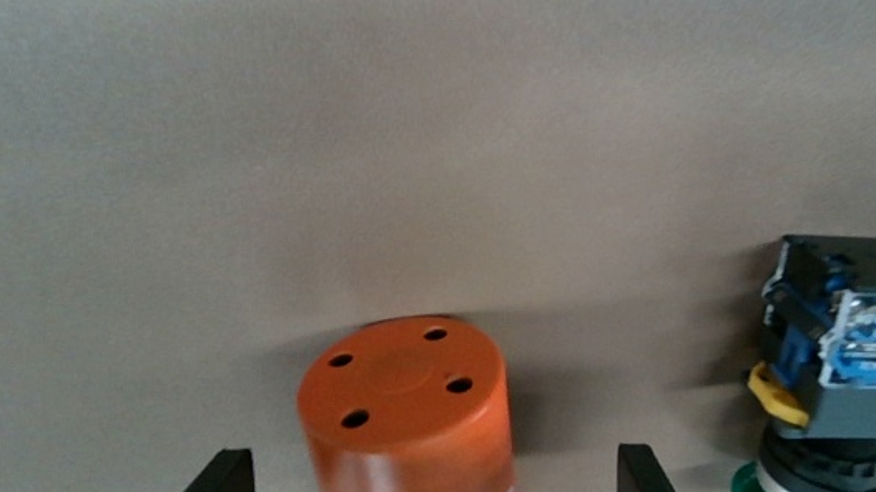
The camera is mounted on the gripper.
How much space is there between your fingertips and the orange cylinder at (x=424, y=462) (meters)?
0.041 m in a straight line.
